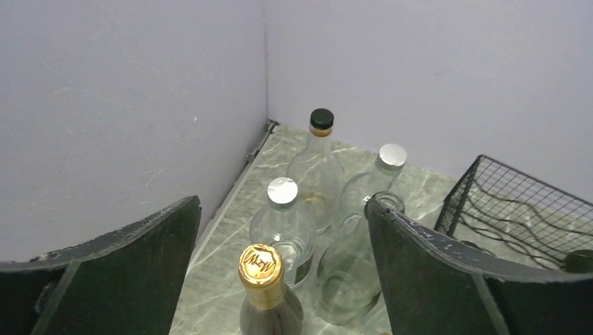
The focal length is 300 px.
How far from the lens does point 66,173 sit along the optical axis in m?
0.27

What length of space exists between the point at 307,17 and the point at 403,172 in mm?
361

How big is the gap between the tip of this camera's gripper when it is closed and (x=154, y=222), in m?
0.06

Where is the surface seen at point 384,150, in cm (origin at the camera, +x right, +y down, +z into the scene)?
(10.4, -2.2, 35.6)

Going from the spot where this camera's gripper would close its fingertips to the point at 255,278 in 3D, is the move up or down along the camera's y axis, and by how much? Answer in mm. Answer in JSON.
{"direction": "down", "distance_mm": 49}

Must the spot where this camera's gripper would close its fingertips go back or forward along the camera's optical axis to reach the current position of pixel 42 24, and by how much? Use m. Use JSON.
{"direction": "forward", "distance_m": 0.064}

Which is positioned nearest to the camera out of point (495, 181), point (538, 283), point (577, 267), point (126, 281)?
point (538, 283)

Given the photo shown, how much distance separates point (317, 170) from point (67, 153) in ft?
0.95

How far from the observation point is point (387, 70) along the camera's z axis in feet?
1.72

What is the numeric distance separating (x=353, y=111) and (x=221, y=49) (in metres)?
0.29

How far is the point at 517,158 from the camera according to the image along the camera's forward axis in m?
0.55

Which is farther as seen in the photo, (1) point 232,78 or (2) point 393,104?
(2) point 393,104

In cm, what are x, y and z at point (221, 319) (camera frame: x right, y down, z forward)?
(-11.5, 23.1, 46.2)

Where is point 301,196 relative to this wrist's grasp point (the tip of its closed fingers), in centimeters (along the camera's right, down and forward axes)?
(1.5, 2.5, 31.9)

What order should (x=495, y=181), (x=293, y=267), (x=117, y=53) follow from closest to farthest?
(x=117, y=53), (x=293, y=267), (x=495, y=181)

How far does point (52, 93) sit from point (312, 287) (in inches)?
16.60

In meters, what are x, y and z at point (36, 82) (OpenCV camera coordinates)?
(-0.192, -0.065, 0.221)

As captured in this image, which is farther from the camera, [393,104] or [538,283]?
[393,104]

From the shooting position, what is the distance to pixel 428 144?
1.980ft

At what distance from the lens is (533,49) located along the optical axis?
0.41 meters

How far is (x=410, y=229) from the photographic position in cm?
10.1

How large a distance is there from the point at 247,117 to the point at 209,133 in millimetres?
137

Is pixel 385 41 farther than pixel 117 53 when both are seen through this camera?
Yes

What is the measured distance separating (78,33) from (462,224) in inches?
24.56

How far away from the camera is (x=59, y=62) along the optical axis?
9.10 inches

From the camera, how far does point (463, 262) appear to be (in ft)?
0.24

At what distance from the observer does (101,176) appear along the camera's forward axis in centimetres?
30.5
